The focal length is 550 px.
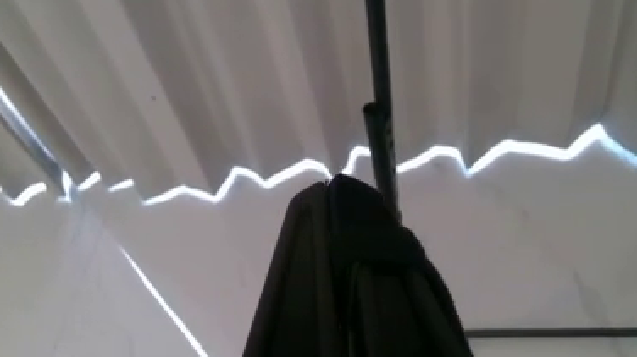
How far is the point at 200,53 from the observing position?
1367 mm

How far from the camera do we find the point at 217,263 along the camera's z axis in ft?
4.819

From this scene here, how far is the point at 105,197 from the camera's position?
1674 mm

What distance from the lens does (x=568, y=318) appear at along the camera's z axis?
1.234m

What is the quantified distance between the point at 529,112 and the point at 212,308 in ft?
3.129

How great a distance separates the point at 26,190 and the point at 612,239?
1688 mm

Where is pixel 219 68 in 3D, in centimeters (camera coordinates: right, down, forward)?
(-24.8, -27.2, 139.8)

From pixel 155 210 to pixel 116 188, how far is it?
172 millimetres

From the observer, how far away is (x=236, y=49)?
1.340m

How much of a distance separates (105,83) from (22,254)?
59.9 cm

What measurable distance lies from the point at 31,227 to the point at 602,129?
65.59 inches

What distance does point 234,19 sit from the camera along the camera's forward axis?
128.5 cm

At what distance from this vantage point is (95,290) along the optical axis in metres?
1.466

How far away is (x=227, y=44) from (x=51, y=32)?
1.356 feet

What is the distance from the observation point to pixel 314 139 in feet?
5.100

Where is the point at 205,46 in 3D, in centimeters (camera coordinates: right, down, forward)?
(-27.2, -31.6, 134.9)

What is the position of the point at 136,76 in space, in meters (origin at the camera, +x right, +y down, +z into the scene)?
(-0.453, -0.251, 1.375)

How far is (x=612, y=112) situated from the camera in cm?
148.5

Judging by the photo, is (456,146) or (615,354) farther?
(456,146)
